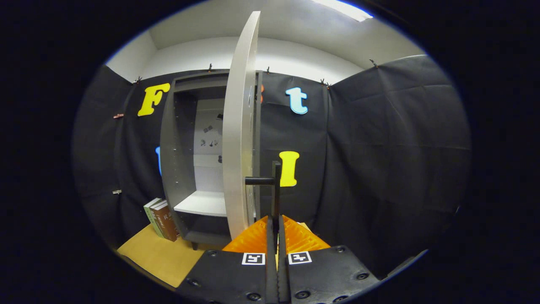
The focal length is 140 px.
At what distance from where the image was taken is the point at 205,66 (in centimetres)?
95.6

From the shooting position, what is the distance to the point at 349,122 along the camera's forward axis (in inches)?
40.64

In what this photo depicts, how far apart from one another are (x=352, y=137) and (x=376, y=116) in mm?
311

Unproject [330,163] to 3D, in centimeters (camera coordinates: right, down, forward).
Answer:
(55.6, 6.9, 128.2)

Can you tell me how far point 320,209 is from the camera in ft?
4.333

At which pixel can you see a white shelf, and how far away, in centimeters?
(203,203), 49.3 centimeters

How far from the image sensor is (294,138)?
122.2cm

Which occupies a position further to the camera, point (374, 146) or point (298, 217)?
point (298, 217)

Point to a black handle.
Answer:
(276, 190)

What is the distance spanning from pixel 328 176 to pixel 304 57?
66.82 inches

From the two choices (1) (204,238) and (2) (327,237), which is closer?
(1) (204,238)

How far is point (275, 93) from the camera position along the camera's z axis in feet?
3.793

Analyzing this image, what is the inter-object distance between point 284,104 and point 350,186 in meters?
1.010

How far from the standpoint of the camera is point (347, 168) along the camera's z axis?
1060 millimetres

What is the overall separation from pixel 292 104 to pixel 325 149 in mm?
605

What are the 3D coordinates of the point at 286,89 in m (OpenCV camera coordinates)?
(0.121, -0.747, 1.181)

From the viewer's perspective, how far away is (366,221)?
0.766m

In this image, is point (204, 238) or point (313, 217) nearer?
point (204, 238)

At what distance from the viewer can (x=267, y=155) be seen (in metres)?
1.171

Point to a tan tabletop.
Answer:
[162, 257]

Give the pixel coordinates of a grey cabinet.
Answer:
(169,161)
